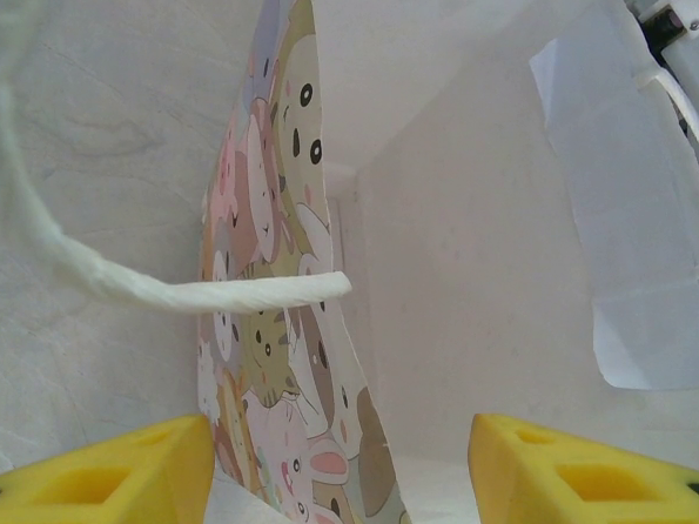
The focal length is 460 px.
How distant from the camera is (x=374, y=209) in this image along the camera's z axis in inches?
13.84

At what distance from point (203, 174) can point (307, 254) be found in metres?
0.291

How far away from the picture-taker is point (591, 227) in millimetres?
196

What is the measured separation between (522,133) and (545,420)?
0.134m

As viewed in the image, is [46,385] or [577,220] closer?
[577,220]

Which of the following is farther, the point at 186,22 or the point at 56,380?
the point at 186,22

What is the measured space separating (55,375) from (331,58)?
0.854 ft

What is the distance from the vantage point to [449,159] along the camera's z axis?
0.270 m

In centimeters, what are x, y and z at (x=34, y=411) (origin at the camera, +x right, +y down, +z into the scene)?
(-19.7, 9.4, 28.1)

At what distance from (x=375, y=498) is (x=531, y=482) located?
4.2cm

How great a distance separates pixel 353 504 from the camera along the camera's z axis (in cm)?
10.8

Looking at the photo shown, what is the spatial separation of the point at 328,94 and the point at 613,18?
0.150 m

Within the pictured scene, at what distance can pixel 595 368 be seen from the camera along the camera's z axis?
190 millimetres

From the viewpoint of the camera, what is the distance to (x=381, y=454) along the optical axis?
0.092m

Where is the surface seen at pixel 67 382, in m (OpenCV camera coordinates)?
(-0.183, 0.078, 0.292)

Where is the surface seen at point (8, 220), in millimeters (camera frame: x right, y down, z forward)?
(-232, -28, 305)

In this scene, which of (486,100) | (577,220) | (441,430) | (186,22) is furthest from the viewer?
(186,22)

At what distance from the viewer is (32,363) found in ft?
0.942

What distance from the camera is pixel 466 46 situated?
0.233 m

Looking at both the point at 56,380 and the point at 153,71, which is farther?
the point at 153,71

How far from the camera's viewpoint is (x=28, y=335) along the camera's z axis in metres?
0.291

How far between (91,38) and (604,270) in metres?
0.404

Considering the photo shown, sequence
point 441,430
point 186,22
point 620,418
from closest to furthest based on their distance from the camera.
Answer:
point 620,418 < point 441,430 < point 186,22
